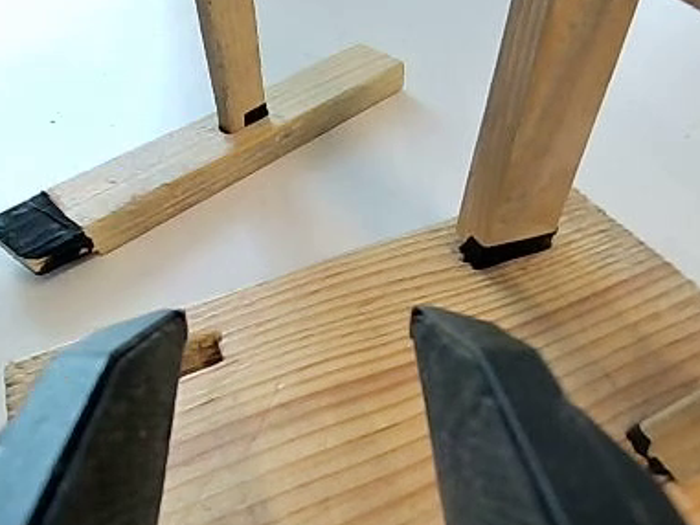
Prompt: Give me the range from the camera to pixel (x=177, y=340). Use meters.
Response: Somewhere near 0.098 m.

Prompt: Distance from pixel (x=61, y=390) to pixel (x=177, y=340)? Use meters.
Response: 0.030 m or so.

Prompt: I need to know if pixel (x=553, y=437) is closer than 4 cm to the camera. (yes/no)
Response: no

